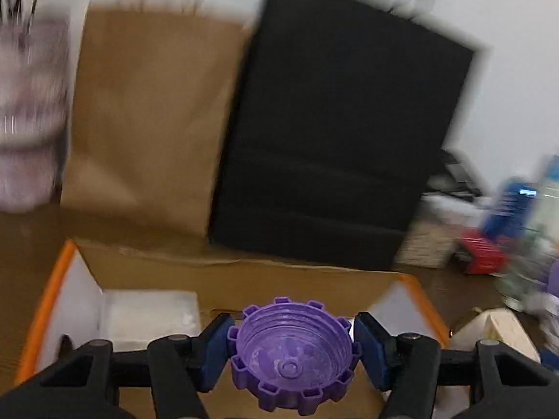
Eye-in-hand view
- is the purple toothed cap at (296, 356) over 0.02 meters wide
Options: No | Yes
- Yes
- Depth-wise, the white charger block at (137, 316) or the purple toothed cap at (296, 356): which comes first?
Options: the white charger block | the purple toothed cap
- the purple toothed cap
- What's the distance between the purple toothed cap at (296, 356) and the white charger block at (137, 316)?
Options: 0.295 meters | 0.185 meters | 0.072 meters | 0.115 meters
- 0.185 meters
